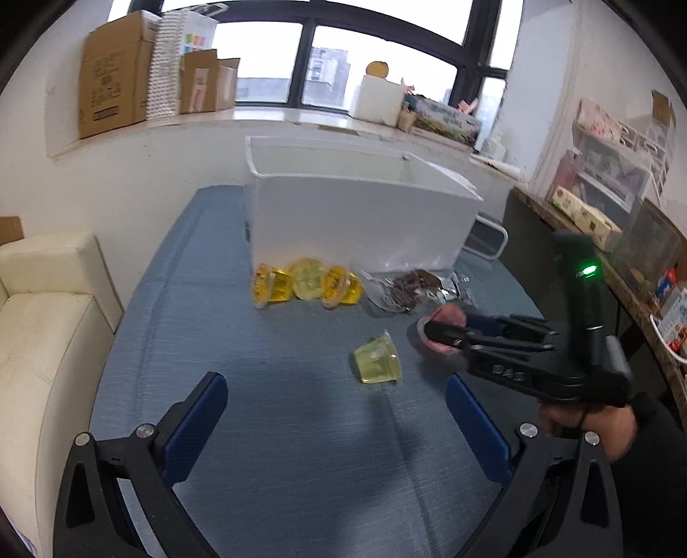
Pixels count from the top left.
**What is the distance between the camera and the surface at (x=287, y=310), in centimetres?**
25.5 centimeters

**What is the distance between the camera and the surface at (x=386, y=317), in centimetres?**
27.3 centimeters

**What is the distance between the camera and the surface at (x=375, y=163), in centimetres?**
42.2 centimeters

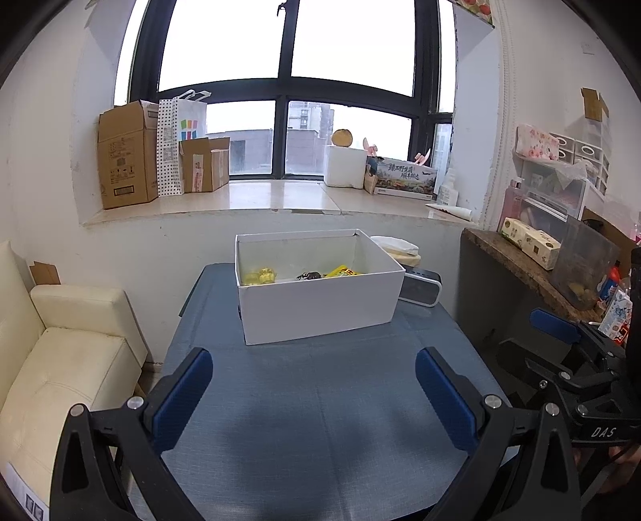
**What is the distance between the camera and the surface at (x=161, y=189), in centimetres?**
78.0 centimeters

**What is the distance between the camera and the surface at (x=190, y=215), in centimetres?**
61.8 centimeters

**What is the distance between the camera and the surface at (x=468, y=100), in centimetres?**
66.8 centimeters

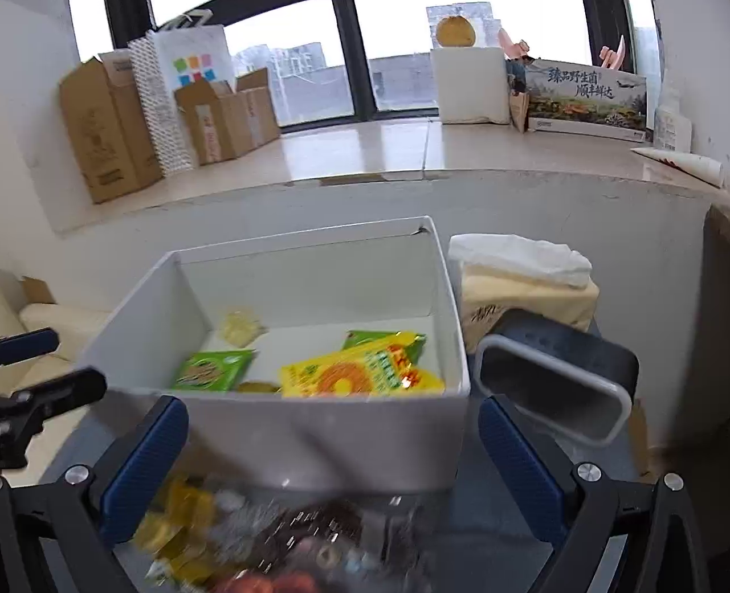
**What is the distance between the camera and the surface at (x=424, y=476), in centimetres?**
20.9 centimeters

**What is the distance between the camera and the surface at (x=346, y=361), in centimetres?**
29.7 centimeters

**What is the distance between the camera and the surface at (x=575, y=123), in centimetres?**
56.1 centimeters

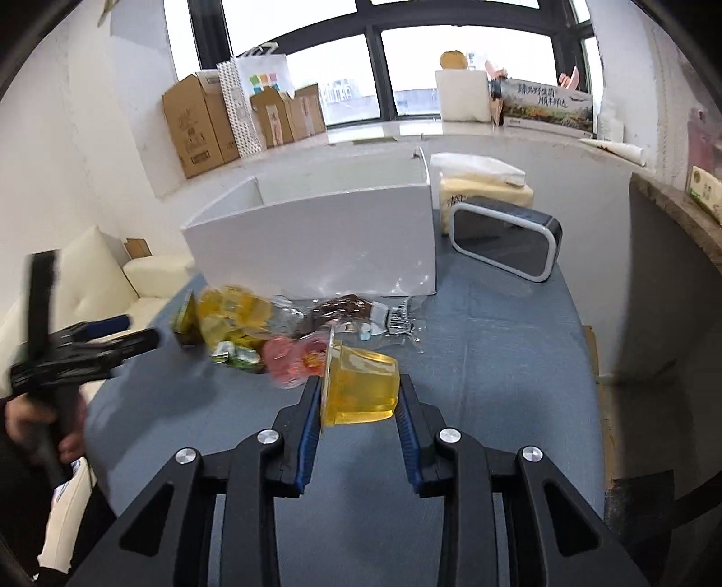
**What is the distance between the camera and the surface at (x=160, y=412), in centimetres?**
22.5 centimeters

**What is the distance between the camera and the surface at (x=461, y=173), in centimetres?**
31.5 centimeters

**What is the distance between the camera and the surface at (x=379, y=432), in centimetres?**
18.5 centimeters

